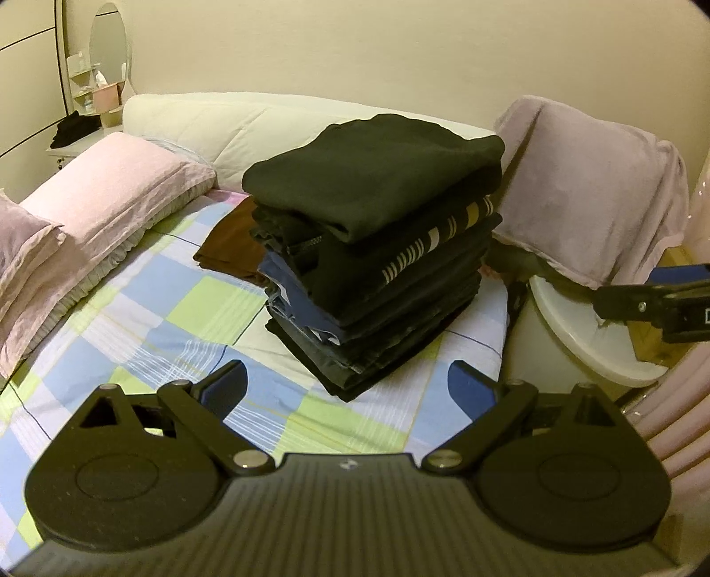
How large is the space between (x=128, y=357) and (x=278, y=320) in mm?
312

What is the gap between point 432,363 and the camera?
1.765ft

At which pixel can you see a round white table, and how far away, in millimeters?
[585, 341], 550 millimeters

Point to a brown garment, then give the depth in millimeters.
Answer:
[233,248], 723 millimeters

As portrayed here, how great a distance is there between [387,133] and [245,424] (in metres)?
0.49

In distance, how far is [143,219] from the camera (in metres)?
0.69

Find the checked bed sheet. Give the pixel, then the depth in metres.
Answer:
(146, 328), 0.564 metres

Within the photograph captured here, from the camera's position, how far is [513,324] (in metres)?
0.86

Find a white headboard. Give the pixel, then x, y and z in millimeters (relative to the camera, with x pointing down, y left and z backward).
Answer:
(248,128), at (-433, 294, -816)

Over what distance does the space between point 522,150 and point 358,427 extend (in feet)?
1.94

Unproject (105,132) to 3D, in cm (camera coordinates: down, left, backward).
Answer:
(-75.8, 124.9, -117.2)

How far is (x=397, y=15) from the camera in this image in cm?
64.8

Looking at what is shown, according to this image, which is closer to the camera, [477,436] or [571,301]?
[477,436]

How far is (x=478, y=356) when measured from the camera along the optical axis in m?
0.55

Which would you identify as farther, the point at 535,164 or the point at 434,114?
the point at 434,114

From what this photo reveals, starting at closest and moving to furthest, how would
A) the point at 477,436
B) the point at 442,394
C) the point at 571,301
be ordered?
the point at 477,436, the point at 442,394, the point at 571,301

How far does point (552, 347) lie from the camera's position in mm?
617

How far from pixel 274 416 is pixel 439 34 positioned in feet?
3.04

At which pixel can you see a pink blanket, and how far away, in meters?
(590, 186), 0.508 meters

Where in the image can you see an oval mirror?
[108,44]

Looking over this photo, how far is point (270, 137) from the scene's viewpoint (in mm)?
804

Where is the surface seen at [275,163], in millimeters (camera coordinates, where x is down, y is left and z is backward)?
(-166, 108, -426)

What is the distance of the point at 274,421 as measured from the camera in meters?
0.46
